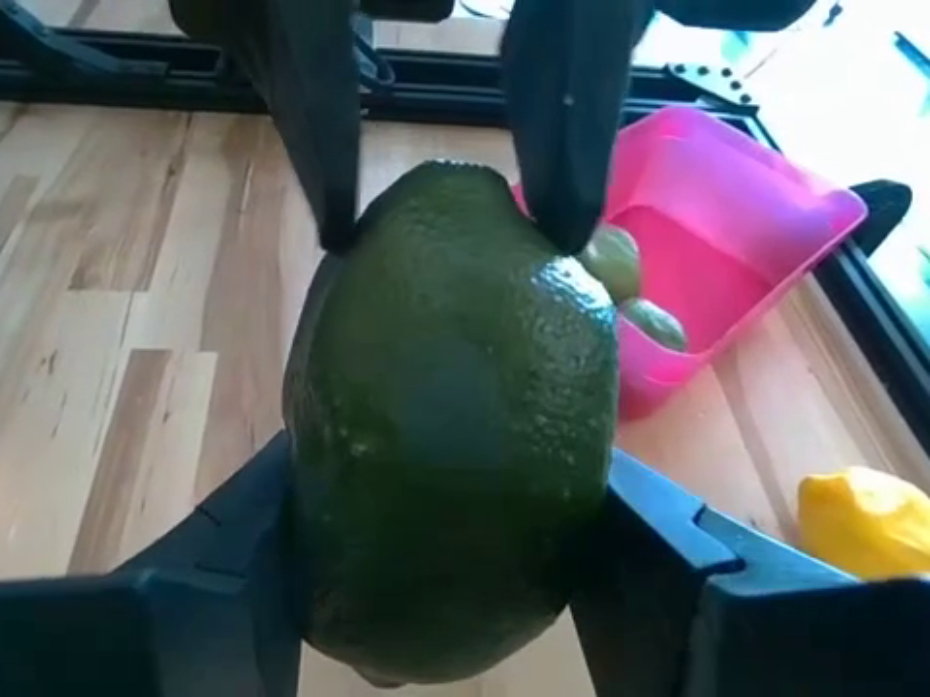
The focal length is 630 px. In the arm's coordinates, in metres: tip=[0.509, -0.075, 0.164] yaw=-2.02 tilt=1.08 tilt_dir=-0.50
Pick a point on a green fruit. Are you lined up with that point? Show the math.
Green fruit: pixel (450, 393)
Going straight down, the gripper lands at: (448, 457)
Offset right in the picture ≈ -0.006 m
Offset up in the picture ≈ -0.013 m, after correcting for the viewing angle (in raw pixels, the point is above the landing spot)
Picture right, in the arm's axes = (cos(yaw), sin(yaw)) = (cos(-2.02), sin(-2.02)) = (-0.434, -0.901)
Picture up, in the arm's axes = (-sin(yaw), cos(yaw)) = (0.901, -0.434)
Move = offset right × picture right + offset up × picture up = -0.006 × (-0.434, -0.901) + (-0.013) × (0.901, -0.434) = (-0.009, 0.011) m
New position = tip + move = (0.509, -0.075) + (-0.009, 0.011) = (0.500, -0.064) m
Distance to move = √((-0.009)² + 0.011²) = 0.014 m
Lined up (within 0.02 m)? 0.014 < 0.02, so yes
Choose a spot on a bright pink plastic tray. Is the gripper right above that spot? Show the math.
Bright pink plastic tray: pixel (735, 219)
Going straight down, the gripper lands at: (448, 457)
Offset right in the picture ≈ 0.221 m
Offset up in the picture ≈ 0.265 m
Picture right, in the arm's axes = (cos(yaw), sin(yaw)) = (cos(-2.02), sin(-2.02)) = (-0.434, -0.901)
Picture up, in the arm's axes = (-sin(yaw), cos(yaw)) = (0.901, -0.434)
Move = offset right × picture right + offset up × picture up = 0.221 × (-0.434, -0.901) + 0.265 × (0.901, -0.434) = (0.143, -0.314) m
New position = tip + move = (0.509, -0.075) + (0.143, -0.314) = (0.652, -0.389) m
Distance to move = √(0.143² + (-0.314)²) = 0.345 m
Lined up (within 0.02 m)? 0.345 ≥ 0.02, so no
